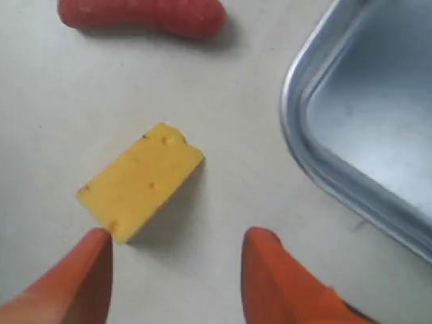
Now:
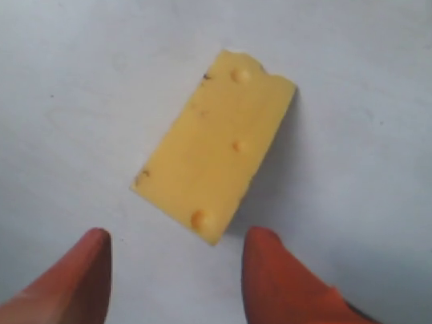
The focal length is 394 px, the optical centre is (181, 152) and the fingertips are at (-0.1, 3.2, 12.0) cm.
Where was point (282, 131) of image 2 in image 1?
[190, 184]
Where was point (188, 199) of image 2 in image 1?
[110, 211]
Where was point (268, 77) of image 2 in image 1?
[186, 146]
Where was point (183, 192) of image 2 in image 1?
[107, 204]
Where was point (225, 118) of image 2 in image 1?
[149, 165]
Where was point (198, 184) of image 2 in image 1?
[119, 202]
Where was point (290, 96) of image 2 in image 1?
[198, 161]
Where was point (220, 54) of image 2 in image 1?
[159, 124]
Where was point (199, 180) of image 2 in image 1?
[120, 200]
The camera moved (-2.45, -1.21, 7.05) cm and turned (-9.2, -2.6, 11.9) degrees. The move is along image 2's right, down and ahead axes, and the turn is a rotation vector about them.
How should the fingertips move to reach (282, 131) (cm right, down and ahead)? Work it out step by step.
In image 1: (190, 184)
Lens distortion: small
Without the rotation = (190, 184) rotated by (9.2, 2.6, -11.9) degrees = (208, 117)
Disparity in x = 208 - 282 = -74 px
Pixels from centre = 208 - 181 = 27 px
Depth = (focal length · move right - pixels from centre · move ahead) / disparity = (394 · (-2.45) - 27 · 7.05) / (-74) = (-965.3 - 190.35) / (-74) = -1155.65 / (-74) = 15.6 cm
Right of the camera = (x - centre x) · depth / focal length = (282 - 181) · 15.6 / 394 = 4.0 cm
Down from the camera = (y - centre y) · depth / focal length = (131 - 152) · 15.6 / 394 = -0.8 cm
Offset = (right, down, depth) - fingertips = (4.0, -0.8, 15.6) - (-0.1, 3.2, 12.0) = (4.1, -4.0, 3.6) cm
Would the fingertips close on that exact spot? no
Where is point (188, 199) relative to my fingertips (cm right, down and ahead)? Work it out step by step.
In image 1: (110, 211)
Lens distortion: small
Without the rotation = (110, 211) rotated by (9.2, 2.6, -11.9) degrees = (136, 159)
Disparity in x = 136 - 188 = -52 px
Pixels from centre = 136 - 181 = -45 px
Depth = (focal length · move right - pixels from centre · move ahead) / disparity = (394 · (-2.45) - (-45) · 7.05) / (-52) = (-965.3 - (-317.25)) / (-52) = -648.05 / (-52) = 12.5 cm
Right of the camera = (x - centre x) · depth / focal length = (188 - 181) · 12.5 / 394 = 0.2 cm
Down from the camera = (y - centre y) · depth / focal length = (199 - 152) · 12.5 / 394 = 1.5 cm
Offset = (right, down, depth) - fingertips = (0.2, 1.5, 12.5) - (-0.1, 3.2, 12.0) = (0.3, -1.7, 0.5) cm
Would the fingertips close on that exact spot? maybe
